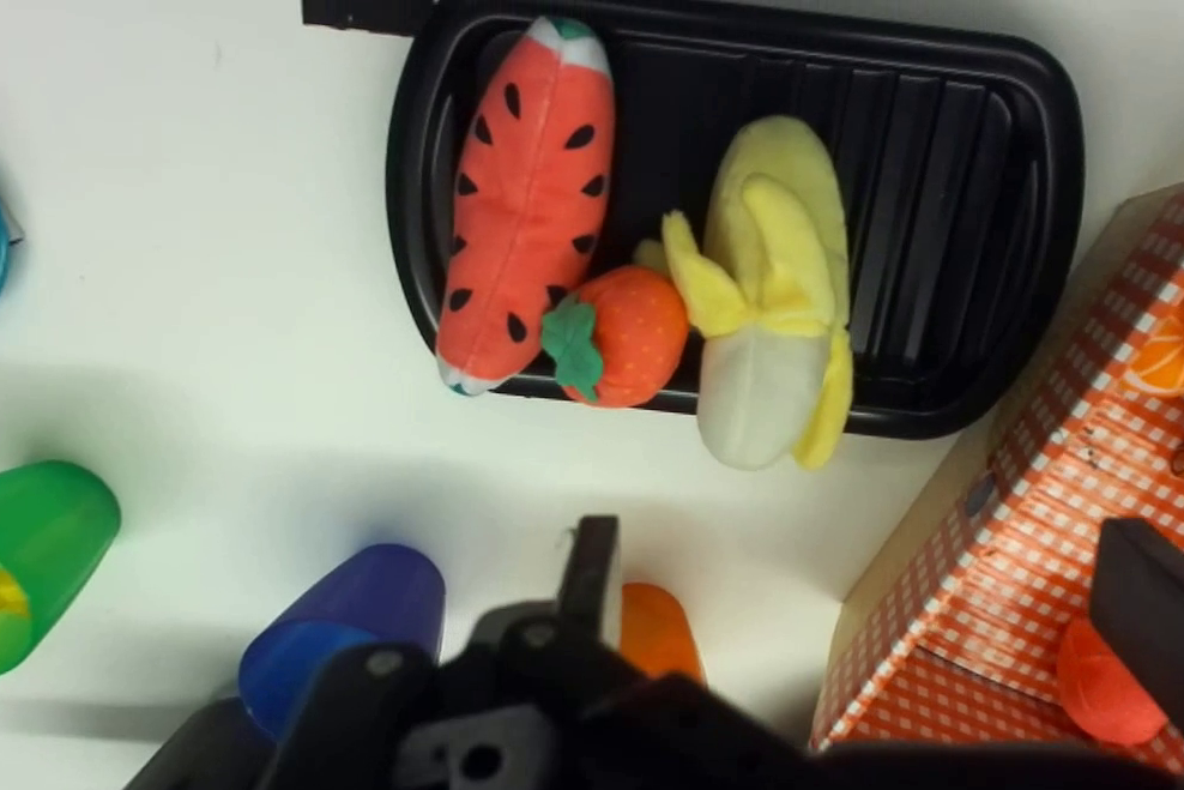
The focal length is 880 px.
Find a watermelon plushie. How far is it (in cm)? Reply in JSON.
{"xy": [530, 204], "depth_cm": 30.9}
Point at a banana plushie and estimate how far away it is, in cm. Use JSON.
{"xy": [775, 288], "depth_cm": 29.8}
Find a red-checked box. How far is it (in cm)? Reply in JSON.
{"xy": [932, 601], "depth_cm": 31.7}
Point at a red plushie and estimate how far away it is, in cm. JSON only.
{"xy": [632, 337], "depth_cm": 30.6}
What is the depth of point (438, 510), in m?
0.42
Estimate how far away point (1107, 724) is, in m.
0.39
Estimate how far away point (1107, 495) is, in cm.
39.7
